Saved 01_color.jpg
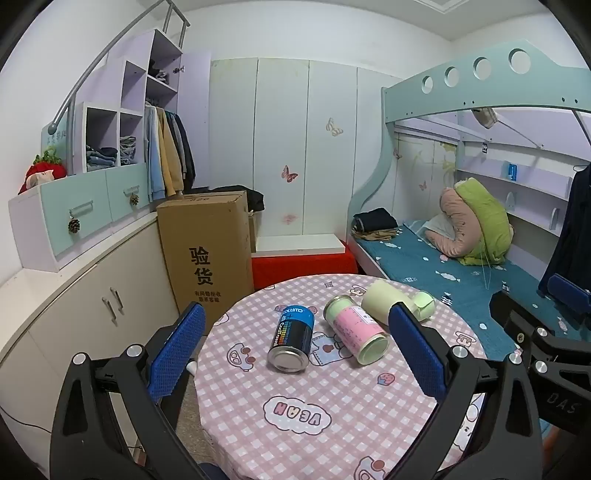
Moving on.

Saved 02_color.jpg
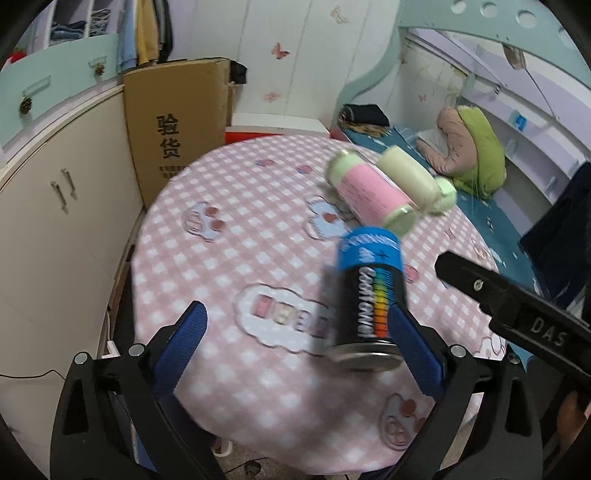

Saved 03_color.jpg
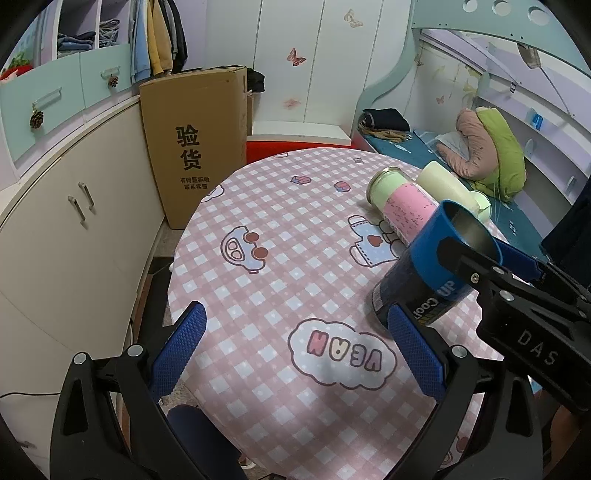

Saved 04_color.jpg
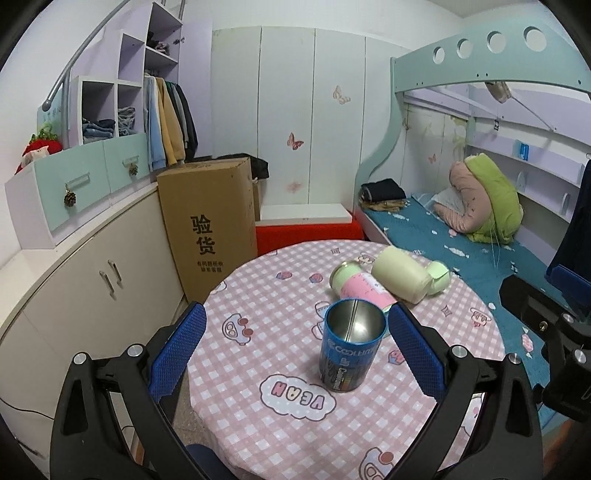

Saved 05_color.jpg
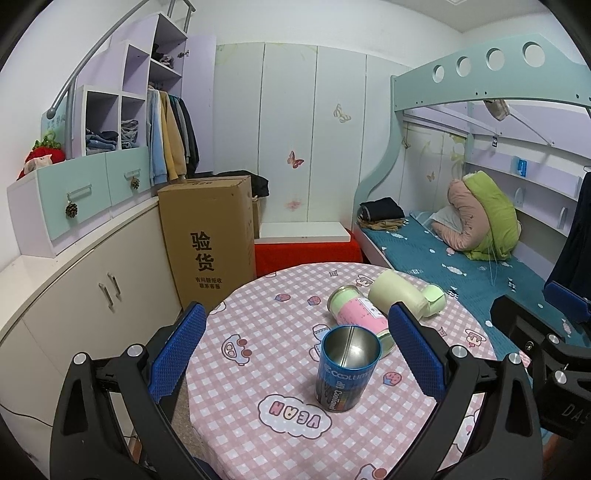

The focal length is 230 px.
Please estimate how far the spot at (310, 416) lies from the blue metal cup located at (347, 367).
0.1 metres.
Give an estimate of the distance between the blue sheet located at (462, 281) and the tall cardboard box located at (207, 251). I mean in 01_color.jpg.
1.4 metres.
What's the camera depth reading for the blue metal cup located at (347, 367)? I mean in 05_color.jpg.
0.2 metres.
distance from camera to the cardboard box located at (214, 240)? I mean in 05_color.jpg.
1.1 metres.
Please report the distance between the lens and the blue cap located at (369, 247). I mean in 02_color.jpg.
0.2 metres.
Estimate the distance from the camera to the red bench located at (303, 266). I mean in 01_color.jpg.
1.6 metres.
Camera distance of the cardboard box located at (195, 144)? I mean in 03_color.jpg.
0.9 metres.
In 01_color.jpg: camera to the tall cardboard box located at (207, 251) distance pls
1.1 metres.
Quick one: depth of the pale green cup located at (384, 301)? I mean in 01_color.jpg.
0.4 metres.
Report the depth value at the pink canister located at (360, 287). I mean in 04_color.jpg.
0.3 metres.
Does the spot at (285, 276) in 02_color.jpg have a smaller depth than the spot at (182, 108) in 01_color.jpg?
Yes.
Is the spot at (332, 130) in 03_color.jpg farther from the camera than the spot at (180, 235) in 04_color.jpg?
Yes.
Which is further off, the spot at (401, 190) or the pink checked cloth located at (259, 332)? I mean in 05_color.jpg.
The spot at (401, 190).
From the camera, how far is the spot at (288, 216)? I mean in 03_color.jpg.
0.3 metres.
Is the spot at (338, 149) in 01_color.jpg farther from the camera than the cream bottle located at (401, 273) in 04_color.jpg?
Yes.
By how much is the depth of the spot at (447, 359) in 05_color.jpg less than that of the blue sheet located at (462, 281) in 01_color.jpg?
1.0 metres.
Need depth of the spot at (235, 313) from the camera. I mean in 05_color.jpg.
0.4 metres.
